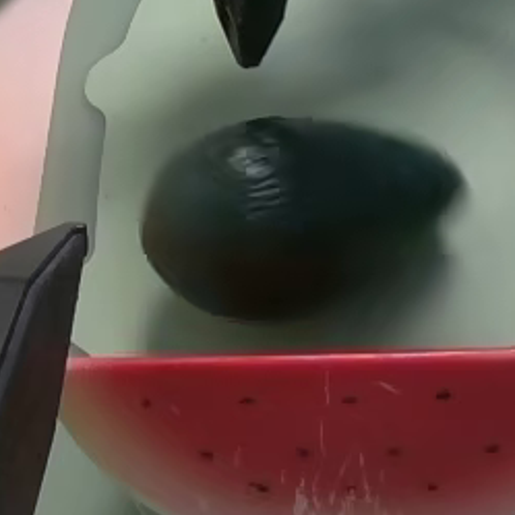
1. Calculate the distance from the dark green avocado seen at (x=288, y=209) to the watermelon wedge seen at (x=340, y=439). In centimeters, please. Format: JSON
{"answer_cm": 8.9}
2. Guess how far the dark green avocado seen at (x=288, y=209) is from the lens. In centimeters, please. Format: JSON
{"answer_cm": 22.8}
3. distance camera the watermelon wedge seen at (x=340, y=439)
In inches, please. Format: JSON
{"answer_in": 5.9}
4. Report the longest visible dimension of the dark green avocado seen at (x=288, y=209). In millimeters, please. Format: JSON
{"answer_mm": 90}
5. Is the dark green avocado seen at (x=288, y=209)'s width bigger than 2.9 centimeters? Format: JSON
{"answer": true}
